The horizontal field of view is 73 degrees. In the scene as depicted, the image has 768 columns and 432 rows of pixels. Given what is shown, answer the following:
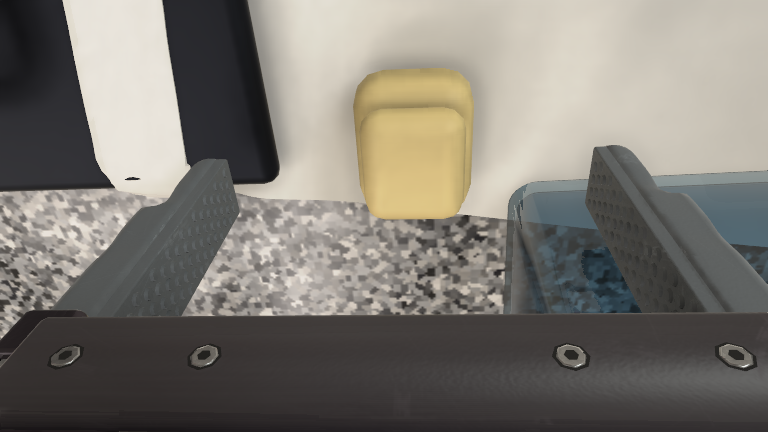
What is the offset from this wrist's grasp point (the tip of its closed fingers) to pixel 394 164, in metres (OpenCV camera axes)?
(-0.004, -0.005, -0.004)

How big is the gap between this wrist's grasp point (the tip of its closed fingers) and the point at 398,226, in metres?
0.056

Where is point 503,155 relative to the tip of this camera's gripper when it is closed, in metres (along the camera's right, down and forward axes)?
(0.038, -0.012, 0.034)

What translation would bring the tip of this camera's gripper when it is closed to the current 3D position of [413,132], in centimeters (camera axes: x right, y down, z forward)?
(0.2, -1.4, -0.9)

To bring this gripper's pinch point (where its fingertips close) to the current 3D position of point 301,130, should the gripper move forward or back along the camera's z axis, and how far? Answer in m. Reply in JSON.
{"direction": "forward", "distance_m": 0.032}

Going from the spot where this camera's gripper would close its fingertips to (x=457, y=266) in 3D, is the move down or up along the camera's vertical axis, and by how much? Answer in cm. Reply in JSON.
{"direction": "down", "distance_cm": 3.3}

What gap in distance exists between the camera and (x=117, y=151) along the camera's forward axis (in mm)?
186

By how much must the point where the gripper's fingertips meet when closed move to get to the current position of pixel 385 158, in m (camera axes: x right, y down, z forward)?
(-0.007, -0.006, -0.005)

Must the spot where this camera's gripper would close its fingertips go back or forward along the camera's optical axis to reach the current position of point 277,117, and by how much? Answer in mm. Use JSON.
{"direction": "forward", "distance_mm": 28}

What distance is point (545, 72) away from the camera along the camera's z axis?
179 mm

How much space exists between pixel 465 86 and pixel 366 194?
0.047 m

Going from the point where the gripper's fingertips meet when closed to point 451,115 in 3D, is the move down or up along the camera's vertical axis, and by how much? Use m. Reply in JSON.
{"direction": "up", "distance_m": 0.019}

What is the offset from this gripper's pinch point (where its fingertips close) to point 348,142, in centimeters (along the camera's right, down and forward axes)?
(-2.1, -1.7, 3.5)

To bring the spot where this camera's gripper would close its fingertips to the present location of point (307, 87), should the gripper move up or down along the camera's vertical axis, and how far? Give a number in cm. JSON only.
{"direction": "up", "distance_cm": 3.5}

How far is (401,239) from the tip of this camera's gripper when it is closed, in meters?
0.061

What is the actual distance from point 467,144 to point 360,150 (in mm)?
36

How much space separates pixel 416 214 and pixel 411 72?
0.151 ft

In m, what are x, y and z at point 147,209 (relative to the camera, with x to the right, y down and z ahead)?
(-0.062, -0.002, 0.137)

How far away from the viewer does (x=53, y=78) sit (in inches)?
6.83

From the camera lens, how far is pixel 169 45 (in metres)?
0.165
